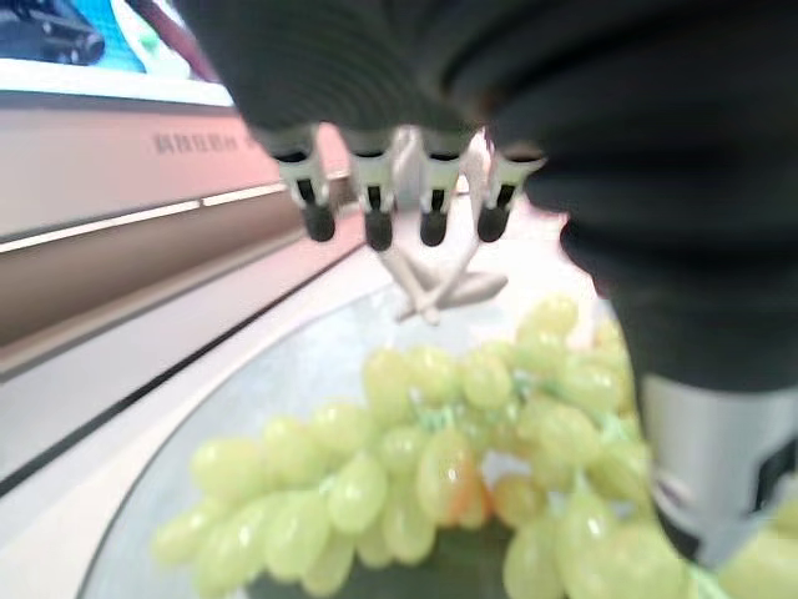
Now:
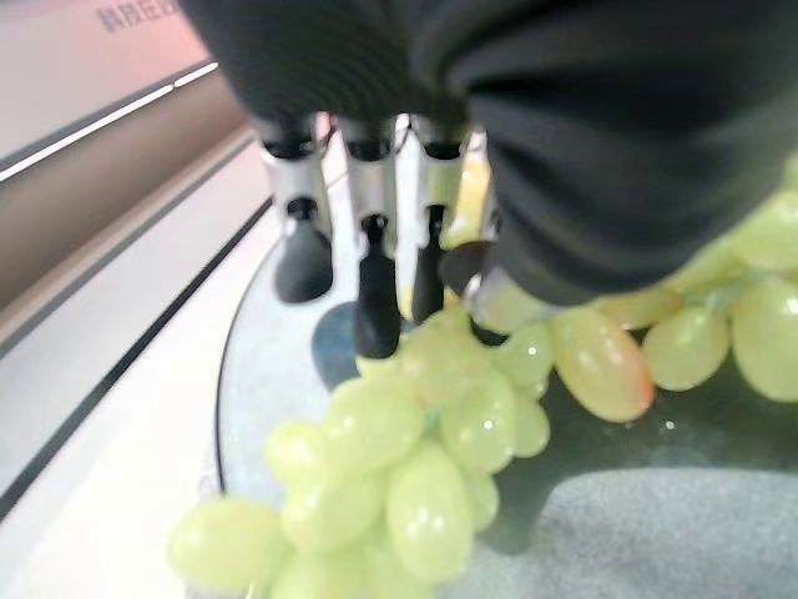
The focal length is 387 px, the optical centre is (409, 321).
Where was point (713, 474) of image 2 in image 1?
out of view
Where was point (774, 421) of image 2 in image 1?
out of view
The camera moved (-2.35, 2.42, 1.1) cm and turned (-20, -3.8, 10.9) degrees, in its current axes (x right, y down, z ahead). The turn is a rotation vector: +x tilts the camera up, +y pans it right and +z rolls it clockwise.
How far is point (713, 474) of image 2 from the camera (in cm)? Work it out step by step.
In image 1: out of view, so can't triangulate
Estimated depth ≈ 12.1 cm
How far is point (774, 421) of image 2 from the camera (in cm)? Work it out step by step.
In image 1: out of view, so can't triangulate
Estimated depth ≈ 12.7 cm
